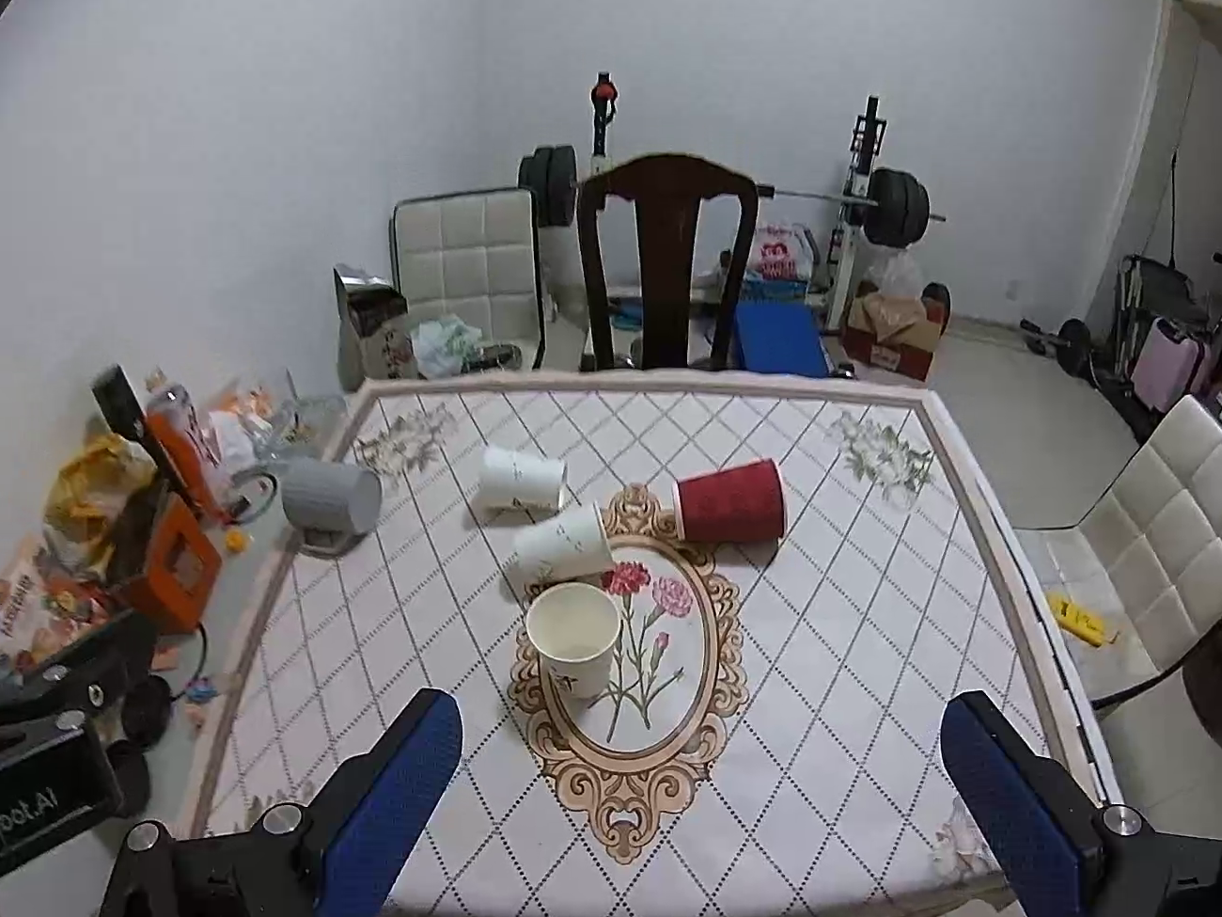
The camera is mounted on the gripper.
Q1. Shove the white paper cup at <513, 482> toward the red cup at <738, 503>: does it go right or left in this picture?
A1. right

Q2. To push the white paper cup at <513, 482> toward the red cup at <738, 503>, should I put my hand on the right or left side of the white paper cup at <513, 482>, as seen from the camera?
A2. left

